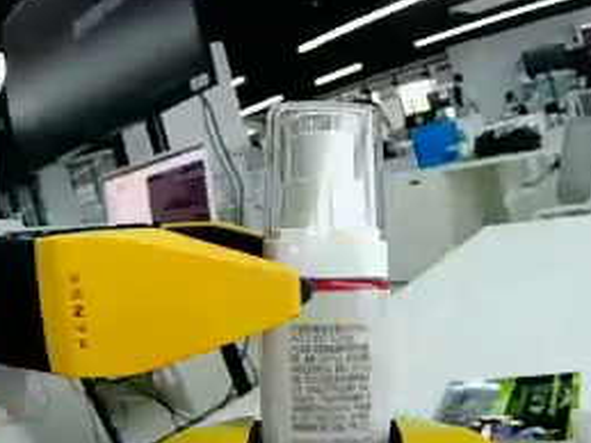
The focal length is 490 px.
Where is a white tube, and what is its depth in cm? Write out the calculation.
Pixel: (322, 377)
Edge pixels: (265, 353), (382, 353)
Apparent span = 382 - 265 = 117 px
True span: about 2.4 cm
Depth = focal length * true span / apparent span = 490 * 2.4 / 117 = 10.1 cm
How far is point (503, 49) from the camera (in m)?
5.305
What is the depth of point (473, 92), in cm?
540.7
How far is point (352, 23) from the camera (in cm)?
495.0
